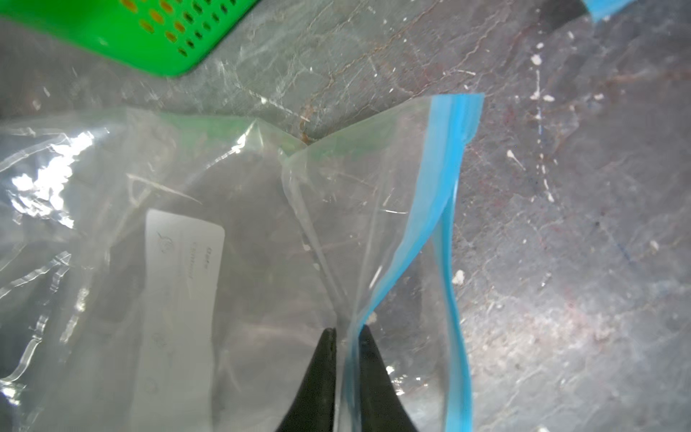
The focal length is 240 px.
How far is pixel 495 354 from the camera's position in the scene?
0.120 m

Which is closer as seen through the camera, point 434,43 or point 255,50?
point 434,43

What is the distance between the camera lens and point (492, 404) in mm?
118

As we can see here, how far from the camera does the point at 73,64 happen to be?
19.8cm

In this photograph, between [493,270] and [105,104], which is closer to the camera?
[493,270]

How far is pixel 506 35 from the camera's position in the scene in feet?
0.431

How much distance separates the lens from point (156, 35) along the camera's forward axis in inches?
5.50

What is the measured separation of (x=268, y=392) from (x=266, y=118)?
157mm

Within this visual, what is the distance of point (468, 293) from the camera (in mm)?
125

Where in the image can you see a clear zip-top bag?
(224, 224)

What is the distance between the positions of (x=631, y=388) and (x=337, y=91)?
7.79 inches

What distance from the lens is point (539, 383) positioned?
11.5 cm

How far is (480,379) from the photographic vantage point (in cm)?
12.0

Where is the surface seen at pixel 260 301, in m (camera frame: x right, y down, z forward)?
(-0.051, 0.053, 0.145)

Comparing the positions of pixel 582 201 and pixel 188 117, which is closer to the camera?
pixel 582 201

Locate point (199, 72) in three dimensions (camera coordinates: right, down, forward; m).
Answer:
(-0.104, -0.089, 0.172)

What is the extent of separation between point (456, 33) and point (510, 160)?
74 mm

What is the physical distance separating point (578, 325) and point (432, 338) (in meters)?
0.067
